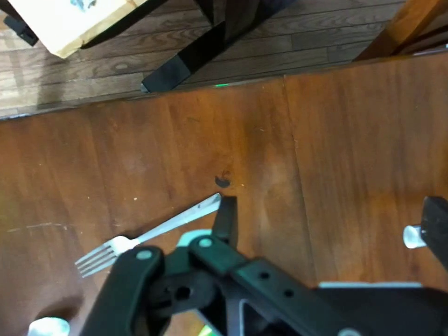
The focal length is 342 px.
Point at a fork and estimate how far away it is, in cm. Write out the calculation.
Position in the image: (152, 235)
Edges: (77, 269), (221, 195)
Size in pixels = sqrt((221 - 77)^2 + (269 - 195)^2) = 162 px
Actual size ≈ 19.7 cm
Distance from the camera = focal length * actual size / size in pixels = 342 * 19.7 / 162 = 41.6 cm
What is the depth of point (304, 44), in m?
1.25
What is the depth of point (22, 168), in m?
0.40
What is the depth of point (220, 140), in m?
0.42
